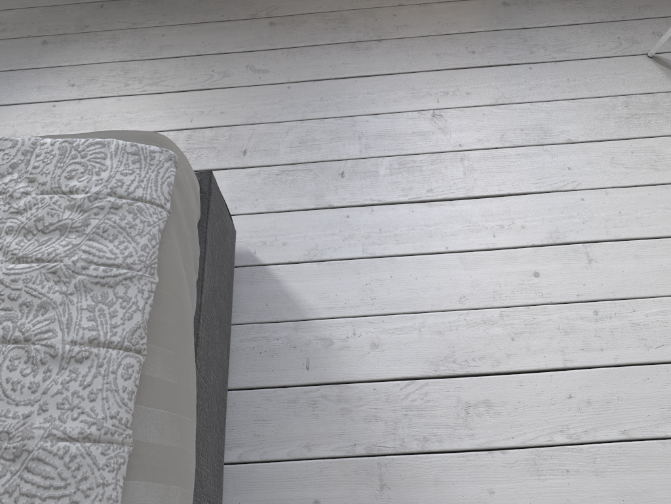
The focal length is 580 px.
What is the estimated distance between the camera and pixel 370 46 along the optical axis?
2.02 metres

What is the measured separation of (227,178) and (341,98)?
18.4 inches

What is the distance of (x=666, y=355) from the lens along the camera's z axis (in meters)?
1.41

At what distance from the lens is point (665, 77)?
1857 mm

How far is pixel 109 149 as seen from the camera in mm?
1087

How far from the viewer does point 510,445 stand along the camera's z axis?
4.36 feet

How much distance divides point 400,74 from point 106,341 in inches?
54.9

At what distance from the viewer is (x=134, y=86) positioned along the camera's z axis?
200 centimetres

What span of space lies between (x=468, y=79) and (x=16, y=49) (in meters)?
1.64

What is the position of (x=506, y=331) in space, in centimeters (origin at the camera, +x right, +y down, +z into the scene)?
(43, 20, 146)

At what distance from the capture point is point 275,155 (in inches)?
70.9

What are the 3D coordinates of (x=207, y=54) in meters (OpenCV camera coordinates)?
(-0.45, -0.69, 2.06)

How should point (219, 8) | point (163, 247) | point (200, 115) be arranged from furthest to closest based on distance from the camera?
point (219, 8), point (200, 115), point (163, 247)

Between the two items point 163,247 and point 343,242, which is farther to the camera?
point 343,242

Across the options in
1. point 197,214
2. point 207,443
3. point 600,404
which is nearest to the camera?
point 207,443

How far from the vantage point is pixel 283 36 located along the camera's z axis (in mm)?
2076

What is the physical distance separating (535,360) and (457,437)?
273 millimetres

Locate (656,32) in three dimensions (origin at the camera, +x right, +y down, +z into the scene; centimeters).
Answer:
(109, -73, 196)

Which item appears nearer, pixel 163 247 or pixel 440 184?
pixel 163 247

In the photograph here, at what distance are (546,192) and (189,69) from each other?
125cm

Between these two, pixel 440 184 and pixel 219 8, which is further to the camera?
pixel 219 8

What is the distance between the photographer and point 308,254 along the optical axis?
162cm

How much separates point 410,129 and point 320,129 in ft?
0.93
